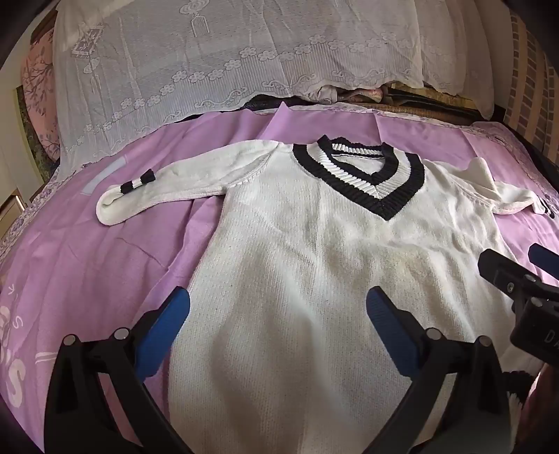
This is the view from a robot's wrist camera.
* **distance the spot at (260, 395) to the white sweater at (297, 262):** 10.4 centimeters.
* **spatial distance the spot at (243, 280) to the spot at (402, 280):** 12.1 centimeters.
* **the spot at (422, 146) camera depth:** 35.1 centimeters.
